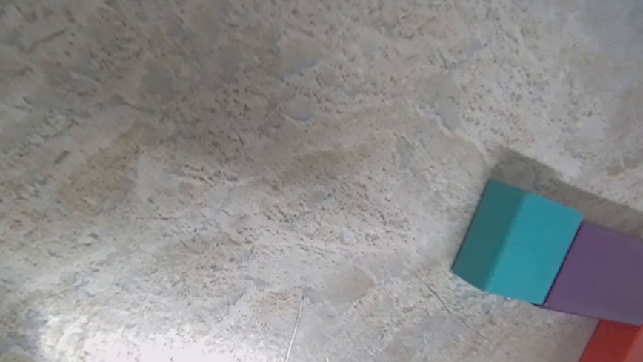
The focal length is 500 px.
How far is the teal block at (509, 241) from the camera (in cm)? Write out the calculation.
Real span ≈ 3.2 cm
Endpoints: (469, 225), (562, 264)
Span in the image = √((562 - 469)² + (264 - 225)²) = 101 px
Distance = focal length × real span / span in the image = 500 × 3.2 / 101 = 15.8 cm
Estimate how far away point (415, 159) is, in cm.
13.9
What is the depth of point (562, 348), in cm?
19.7
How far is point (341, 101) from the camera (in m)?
0.124
